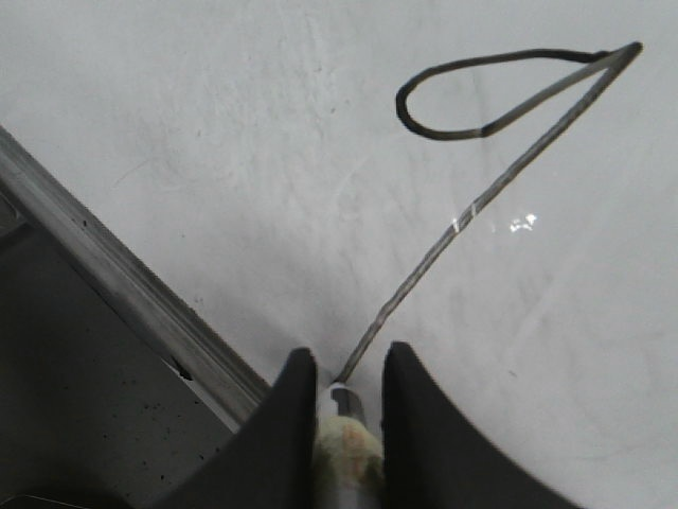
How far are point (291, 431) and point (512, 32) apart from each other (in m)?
0.137

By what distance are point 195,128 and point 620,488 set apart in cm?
19.5

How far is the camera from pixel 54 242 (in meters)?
0.240

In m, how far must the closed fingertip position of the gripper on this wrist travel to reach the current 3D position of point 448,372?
0.075

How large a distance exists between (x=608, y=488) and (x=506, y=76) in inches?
5.25

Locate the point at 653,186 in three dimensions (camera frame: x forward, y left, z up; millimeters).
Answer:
(151, -89, 17)

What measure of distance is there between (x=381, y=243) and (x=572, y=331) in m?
0.068

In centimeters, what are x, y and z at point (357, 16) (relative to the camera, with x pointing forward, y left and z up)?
(17.7, -0.5, 7.7)

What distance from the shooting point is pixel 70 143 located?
23.3 cm

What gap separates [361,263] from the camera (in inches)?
7.41

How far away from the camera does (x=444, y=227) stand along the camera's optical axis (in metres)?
0.176

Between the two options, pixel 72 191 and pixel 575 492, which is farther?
pixel 72 191

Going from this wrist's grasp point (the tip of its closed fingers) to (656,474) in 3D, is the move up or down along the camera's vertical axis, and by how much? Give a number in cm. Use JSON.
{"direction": "down", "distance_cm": 3.9}

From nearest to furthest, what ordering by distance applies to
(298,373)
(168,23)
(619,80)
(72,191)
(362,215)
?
(298,373) → (619,80) → (362,215) → (168,23) → (72,191)

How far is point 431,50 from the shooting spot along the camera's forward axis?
0.170 m

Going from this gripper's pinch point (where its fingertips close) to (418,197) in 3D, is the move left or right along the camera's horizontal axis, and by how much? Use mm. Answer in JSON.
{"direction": "right", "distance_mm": 25}

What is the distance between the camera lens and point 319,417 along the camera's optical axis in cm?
8.3

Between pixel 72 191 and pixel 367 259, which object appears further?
pixel 72 191

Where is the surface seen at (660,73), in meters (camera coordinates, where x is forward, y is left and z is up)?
(0.147, -0.089, 0.048)

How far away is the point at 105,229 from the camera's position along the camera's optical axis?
0.230 metres

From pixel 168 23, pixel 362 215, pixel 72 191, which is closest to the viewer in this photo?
pixel 362 215

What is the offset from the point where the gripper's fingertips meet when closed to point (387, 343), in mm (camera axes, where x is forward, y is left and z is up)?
(71, -15, -4)

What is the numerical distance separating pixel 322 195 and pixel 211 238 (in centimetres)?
5.3

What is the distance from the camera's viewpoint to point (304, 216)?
7.66 inches

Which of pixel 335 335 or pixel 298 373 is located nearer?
pixel 298 373

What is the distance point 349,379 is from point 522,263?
76 mm

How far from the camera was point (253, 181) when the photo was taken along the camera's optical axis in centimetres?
20.1
